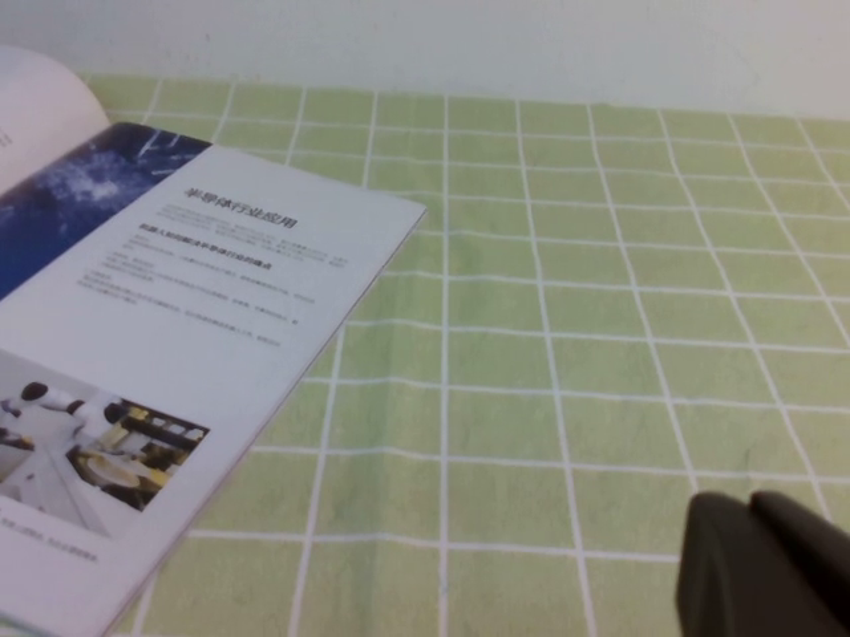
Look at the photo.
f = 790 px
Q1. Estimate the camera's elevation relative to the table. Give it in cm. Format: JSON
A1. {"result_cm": 23.8}

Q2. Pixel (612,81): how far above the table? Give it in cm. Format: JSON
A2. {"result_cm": 1.8}

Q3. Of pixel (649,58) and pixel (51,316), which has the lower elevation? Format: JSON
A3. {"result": "pixel (51,316)"}

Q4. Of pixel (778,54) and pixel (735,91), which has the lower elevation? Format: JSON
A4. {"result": "pixel (735,91)"}

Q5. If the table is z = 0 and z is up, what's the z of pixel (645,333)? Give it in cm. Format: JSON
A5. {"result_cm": 0.0}

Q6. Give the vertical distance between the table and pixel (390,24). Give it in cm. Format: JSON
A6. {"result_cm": 4.5}

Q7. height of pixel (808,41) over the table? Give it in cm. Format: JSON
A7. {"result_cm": 5.5}

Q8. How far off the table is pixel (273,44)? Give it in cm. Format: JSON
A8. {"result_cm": 2.5}

